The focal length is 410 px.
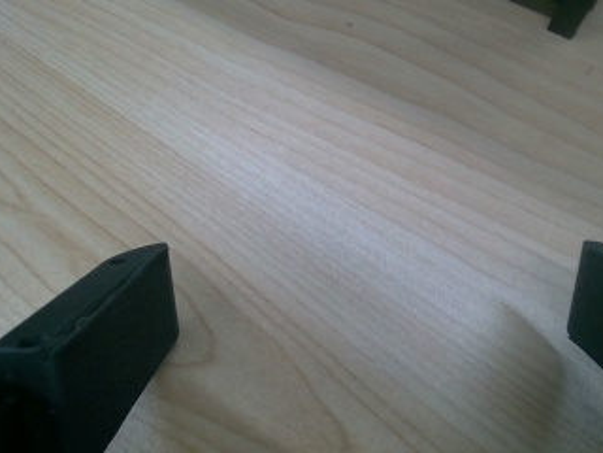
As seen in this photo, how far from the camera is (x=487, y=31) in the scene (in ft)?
0.41

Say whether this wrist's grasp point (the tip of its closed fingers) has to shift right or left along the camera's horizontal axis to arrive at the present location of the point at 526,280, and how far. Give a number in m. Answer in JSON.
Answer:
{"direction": "right", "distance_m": 0.030}

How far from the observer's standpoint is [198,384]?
0.07 m

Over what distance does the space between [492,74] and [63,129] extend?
0.380 feet

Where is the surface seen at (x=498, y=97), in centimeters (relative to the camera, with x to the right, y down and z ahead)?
(5.5, -3.6, 11.0)

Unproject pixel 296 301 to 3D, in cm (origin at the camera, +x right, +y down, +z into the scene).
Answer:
(-0.1, 1.5, 8.2)

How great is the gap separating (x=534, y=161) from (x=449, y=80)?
34 mm

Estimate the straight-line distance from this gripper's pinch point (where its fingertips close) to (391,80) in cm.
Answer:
4.8

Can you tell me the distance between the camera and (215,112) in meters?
0.11

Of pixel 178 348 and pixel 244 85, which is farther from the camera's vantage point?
pixel 244 85

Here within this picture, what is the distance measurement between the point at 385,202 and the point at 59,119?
3.23 inches

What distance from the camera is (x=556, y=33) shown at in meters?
0.13

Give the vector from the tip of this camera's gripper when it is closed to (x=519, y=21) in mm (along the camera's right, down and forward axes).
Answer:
(54, -74, 17)

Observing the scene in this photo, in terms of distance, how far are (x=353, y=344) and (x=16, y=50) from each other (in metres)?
0.12

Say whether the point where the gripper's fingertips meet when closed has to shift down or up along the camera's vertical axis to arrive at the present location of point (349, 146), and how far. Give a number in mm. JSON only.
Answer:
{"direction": "up", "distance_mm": 26}

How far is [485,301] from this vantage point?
0.266 feet

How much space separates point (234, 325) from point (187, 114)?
0.06m

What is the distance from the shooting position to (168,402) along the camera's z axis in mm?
73

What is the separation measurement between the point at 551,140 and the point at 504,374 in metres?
0.06

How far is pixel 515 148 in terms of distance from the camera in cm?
10.1

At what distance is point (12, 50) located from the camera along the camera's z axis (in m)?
0.12

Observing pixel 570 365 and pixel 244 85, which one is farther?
pixel 244 85

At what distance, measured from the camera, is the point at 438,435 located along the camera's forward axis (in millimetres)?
69

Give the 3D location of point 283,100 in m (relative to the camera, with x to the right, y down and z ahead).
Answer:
(-0.005, -0.033, 0.109)
